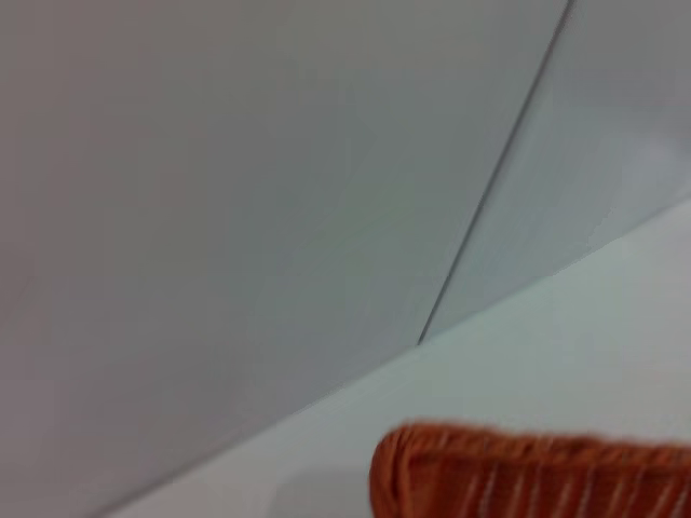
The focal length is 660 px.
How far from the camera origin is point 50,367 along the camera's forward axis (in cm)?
22.7

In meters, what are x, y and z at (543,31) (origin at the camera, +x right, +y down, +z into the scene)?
(0.090, -0.101, 0.290)

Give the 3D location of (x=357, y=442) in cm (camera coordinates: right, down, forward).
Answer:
(1.1, 10.2, 37.1)

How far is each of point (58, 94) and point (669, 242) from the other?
597 mm

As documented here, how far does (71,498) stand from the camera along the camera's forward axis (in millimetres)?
291

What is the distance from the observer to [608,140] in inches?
17.04

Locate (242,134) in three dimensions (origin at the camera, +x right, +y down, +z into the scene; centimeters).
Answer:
(-3.1, -4.1, 21.4)

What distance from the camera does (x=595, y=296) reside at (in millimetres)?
531

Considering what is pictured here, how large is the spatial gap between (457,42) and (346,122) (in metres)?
0.056

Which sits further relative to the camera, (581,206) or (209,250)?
(581,206)

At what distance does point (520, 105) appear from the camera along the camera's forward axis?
0.324 meters

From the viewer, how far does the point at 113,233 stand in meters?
0.206

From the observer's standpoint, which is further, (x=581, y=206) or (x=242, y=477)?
(x=581, y=206)

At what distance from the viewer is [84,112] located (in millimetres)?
171

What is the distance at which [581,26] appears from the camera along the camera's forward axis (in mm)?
309

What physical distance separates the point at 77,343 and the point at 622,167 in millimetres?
405

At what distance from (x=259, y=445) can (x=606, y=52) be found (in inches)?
10.86

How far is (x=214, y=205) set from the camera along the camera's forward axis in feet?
0.744

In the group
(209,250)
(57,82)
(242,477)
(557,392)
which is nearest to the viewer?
(57,82)

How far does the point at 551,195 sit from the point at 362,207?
7.60 inches

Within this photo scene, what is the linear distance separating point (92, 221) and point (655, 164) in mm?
476

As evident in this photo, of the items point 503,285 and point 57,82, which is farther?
point 503,285

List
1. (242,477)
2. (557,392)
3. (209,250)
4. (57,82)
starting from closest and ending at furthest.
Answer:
1. (57,82)
2. (209,250)
3. (242,477)
4. (557,392)
